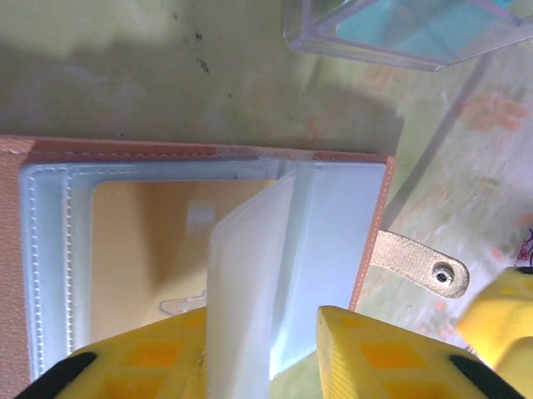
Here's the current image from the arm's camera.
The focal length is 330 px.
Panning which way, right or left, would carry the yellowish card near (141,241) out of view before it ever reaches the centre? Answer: right
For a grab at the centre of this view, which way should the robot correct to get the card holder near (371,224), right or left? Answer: right
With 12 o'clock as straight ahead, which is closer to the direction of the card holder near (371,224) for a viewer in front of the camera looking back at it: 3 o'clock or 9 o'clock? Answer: 9 o'clock
